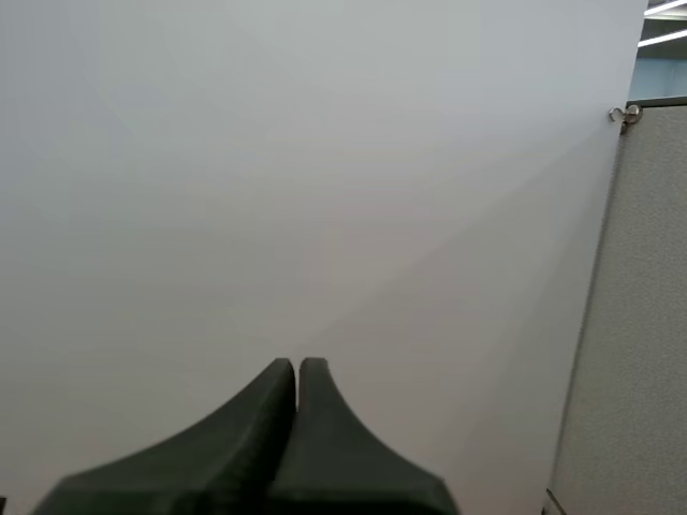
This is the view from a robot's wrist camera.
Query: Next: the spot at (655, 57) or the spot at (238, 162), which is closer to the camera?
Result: The nearer one is the spot at (238, 162).
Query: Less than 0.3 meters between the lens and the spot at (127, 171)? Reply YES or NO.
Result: NO
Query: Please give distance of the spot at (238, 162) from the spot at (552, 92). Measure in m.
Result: Best guess: 0.356 meters.
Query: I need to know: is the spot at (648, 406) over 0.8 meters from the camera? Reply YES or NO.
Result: NO
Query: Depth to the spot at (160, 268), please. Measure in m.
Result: 0.477 meters or so.
